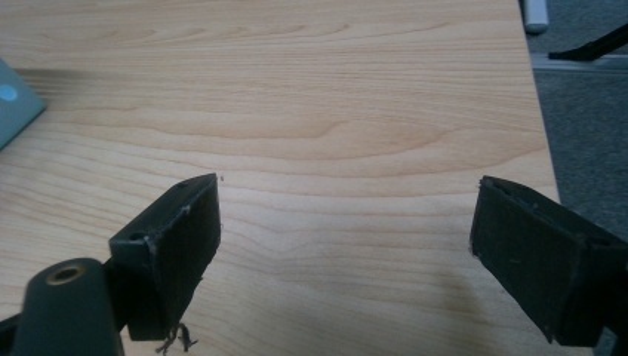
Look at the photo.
The actual distance between the spot at x=415, y=321 and the spot at x=565, y=284 is close to 5.0 cm.
Comparing how far the spot at x=255, y=301 and the spot at x=590, y=239 are from the camera, the nearer is the spot at x=590, y=239.
The range from the camera to the spot at x=415, y=321 is 10.3 cm.
Of the spot at x=336, y=289 and the spot at x=296, y=49, nearest the camera position is the spot at x=336, y=289.
In the comparison between the spot at x=565, y=284 and the spot at x=17, y=198, the closer to the camera is the spot at x=565, y=284.
